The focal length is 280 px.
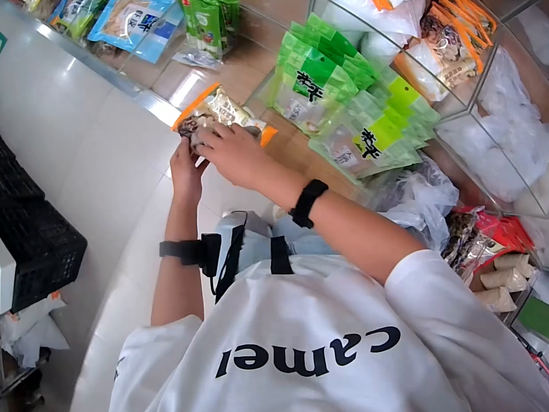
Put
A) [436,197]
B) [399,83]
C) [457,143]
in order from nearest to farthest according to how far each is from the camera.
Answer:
[399,83] → [457,143] → [436,197]

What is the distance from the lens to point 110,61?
0.611 m

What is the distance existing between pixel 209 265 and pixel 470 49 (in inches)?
23.08

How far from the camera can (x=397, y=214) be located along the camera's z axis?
512 mm

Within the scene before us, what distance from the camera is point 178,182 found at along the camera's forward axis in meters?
0.407

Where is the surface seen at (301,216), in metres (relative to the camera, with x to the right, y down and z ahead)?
(0.034, 0.013, 0.346)

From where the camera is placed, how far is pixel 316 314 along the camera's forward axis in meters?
0.252

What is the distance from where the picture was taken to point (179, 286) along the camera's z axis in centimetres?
36.1

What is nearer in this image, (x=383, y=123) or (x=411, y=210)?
(x=383, y=123)

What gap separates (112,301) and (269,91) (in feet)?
5.063

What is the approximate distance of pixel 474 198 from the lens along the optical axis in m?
0.587

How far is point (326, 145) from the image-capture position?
61.2 cm

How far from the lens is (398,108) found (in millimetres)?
433

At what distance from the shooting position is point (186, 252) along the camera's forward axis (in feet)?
1.245

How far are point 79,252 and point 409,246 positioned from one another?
1.627 m

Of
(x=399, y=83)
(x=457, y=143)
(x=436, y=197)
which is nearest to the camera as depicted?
(x=399, y=83)

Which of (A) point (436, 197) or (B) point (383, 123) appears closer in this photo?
(B) point (383, 123)

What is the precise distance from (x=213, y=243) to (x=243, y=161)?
0.148 metres

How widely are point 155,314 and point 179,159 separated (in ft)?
0.795

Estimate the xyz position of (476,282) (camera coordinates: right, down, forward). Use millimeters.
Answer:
(620, 241, 660)

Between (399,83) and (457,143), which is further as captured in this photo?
(457,143)

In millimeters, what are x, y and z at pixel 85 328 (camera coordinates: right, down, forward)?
(-1295, 845, 1418)

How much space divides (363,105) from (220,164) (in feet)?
0.815
